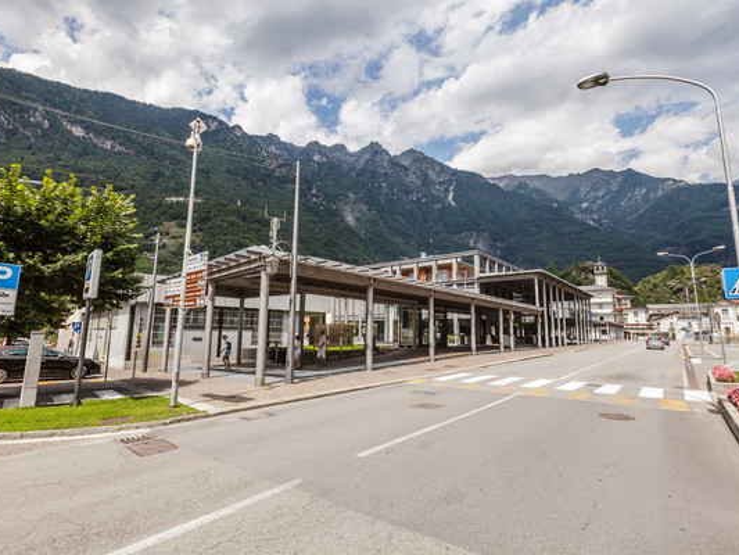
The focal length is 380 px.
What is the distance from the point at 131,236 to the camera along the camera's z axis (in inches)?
568

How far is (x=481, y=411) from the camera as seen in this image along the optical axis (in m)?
9.92

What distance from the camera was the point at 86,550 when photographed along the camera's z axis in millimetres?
3532

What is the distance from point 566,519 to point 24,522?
228 inches

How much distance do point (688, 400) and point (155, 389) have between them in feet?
60.8

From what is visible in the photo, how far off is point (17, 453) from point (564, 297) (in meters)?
76.7

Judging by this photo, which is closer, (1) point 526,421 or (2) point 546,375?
(1) point 526,421

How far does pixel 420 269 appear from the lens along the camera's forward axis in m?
63.3

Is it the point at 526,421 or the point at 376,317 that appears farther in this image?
the point at 376,317

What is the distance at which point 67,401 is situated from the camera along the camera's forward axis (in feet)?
40.4

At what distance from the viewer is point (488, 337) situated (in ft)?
170

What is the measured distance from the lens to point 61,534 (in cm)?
382

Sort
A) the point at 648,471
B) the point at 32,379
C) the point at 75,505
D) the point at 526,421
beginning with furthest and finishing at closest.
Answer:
the point at 32,379 → the point at 526,421 → the point at 648,471 → the point at 75,505

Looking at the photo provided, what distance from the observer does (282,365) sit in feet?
78.7

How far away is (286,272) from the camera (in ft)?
56.8

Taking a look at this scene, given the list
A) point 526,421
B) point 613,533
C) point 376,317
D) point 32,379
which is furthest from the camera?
point 376,317

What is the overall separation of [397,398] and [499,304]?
2620 centimetres

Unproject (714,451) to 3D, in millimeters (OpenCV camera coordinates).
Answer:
(6178, 3117, 6706)

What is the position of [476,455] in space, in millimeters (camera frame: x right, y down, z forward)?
(1770, 2949, 6251)

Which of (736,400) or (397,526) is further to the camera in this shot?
(736,400)

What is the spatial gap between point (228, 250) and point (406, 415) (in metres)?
75.9

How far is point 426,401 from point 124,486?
26.8 feet

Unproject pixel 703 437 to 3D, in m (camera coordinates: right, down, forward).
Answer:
(6.80, 3.26, 7.62)
